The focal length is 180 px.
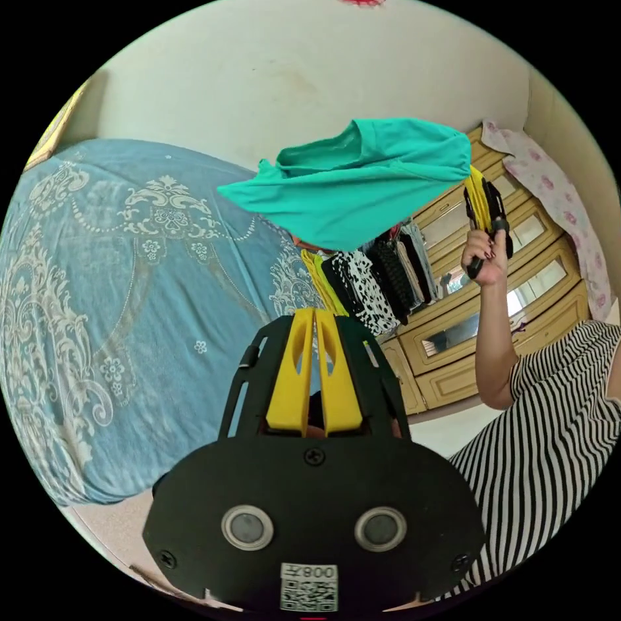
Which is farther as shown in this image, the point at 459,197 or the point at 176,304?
the point at 459,197

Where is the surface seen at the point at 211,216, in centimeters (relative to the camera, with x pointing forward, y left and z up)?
(49.8, 31.3, 29.8)

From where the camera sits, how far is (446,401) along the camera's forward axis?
4.438 feet

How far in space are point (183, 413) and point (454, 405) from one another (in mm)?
2046

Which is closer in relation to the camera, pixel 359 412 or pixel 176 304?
pixel 359 412

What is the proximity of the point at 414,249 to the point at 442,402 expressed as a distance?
1469 mm

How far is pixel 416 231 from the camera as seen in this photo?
0.97m

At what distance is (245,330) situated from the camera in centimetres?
40.5

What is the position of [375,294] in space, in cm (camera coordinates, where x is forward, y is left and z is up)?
(78.4, -28.6, 7.4)

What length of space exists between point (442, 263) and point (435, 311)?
43.0 centimetres

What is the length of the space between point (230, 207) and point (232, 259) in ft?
0.87

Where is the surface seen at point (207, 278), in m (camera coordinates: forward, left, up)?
(0.392, 0.241, 0.076)

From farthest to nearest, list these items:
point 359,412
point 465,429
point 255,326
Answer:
point 465,429 → point 255,326 → point 359,412

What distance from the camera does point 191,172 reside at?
0.51 meters

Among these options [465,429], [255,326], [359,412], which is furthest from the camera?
[465,429]

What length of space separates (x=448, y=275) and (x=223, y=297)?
170.1 cm

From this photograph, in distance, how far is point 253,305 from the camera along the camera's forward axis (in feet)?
1.50

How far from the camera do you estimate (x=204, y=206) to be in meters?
0.49

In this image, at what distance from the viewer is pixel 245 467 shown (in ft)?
0.14

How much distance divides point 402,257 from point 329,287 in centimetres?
60.7

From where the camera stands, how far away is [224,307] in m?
0.39

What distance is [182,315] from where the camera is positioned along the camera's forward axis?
0.31 m

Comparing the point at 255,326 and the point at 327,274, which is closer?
the point at 255,326
